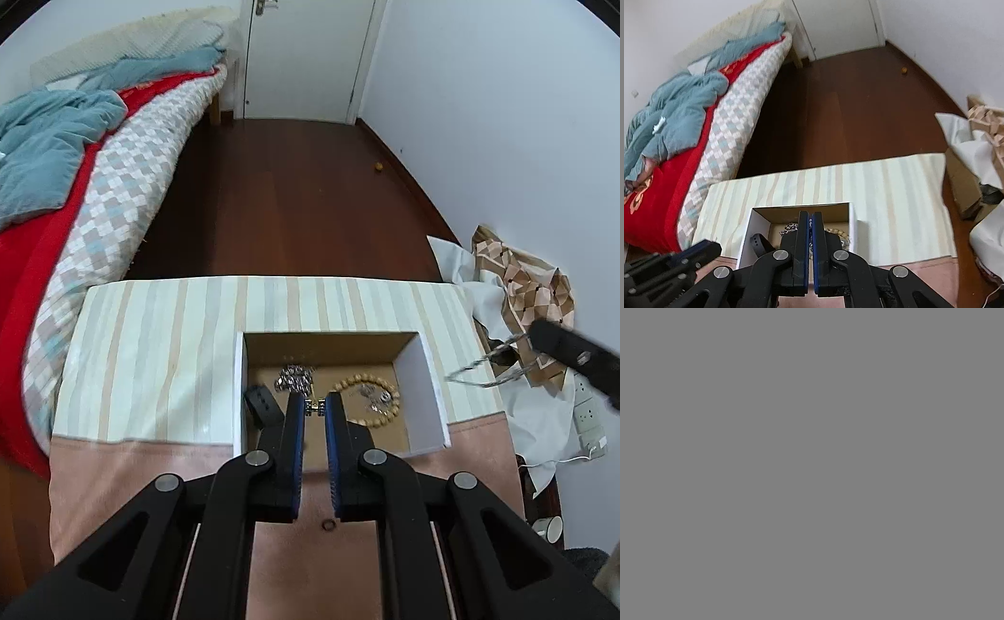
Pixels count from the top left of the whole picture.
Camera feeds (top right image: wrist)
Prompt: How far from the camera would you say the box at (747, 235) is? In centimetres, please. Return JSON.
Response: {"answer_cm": 29.1}

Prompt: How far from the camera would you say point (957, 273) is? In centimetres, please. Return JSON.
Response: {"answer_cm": 20.0}

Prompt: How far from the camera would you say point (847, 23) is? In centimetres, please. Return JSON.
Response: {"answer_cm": 175.3}

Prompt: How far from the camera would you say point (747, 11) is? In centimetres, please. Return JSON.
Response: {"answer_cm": 152.6}

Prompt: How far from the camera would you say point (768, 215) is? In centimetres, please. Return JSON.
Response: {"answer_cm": 33.7}

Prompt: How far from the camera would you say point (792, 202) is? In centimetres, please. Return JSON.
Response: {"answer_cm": 38.7}

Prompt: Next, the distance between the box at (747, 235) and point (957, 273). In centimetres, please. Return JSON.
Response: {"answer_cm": 36.9}

